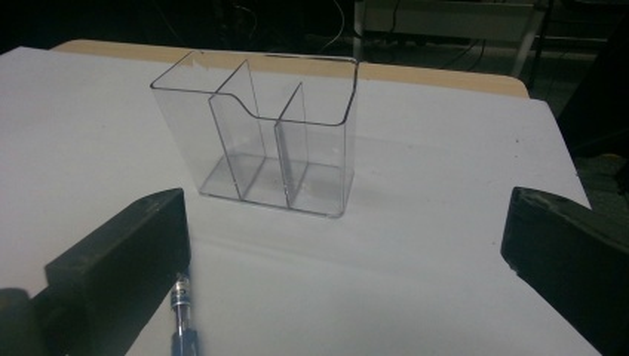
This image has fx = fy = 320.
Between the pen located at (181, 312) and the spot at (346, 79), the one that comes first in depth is the pen located at (181, 312).
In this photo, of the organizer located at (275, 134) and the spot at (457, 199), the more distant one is the spot at (457, 199).
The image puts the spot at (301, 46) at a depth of 1798 mm.
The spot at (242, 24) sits 1897 mm from the camera.
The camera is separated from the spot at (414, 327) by 188 mm.
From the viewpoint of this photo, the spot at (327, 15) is 1993 mm away.
